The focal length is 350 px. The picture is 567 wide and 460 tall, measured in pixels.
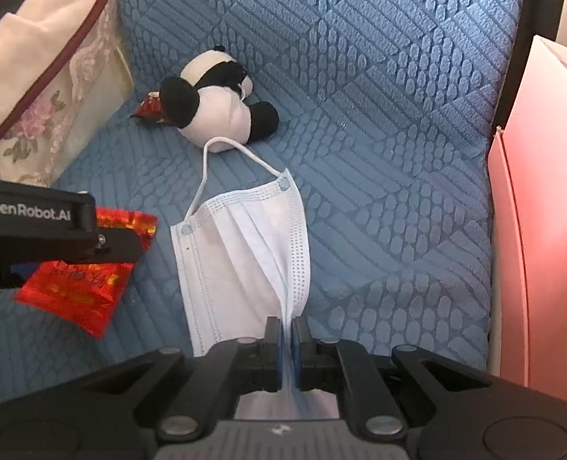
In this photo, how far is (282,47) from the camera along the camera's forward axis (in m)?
0.28

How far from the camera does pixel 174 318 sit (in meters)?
0.19

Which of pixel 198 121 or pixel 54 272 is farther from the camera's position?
pixel 198 121

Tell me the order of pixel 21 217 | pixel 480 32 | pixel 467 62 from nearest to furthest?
pixel 21 217 < pixel 480 32 < pixel 467 62

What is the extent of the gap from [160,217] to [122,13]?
223 mm

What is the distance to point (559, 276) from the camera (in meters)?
0.12

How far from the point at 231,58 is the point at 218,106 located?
0.07m

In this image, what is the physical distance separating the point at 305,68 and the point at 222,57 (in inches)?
2.88

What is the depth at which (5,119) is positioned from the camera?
206 millimetres

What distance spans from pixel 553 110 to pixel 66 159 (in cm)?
38.1

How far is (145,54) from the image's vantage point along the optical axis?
0.31 m

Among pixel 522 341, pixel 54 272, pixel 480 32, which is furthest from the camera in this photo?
pixel 480 32

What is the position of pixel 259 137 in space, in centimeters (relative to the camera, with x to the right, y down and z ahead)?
(-1.9, -7.5, 27.9)

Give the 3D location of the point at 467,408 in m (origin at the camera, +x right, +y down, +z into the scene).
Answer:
(0.035, 0.034, 0.054)

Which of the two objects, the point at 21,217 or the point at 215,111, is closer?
the point at 21,217

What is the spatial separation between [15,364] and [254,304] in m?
0.17

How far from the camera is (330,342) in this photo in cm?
9.7

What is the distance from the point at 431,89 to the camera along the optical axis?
24.9cm

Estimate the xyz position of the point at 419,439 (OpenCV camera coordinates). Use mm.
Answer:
(23, 35, 49)

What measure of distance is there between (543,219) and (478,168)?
0.11m

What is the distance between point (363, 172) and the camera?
0.25 meters

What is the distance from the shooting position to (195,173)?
264 mm

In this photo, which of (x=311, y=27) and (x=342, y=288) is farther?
(x=311, y=27)
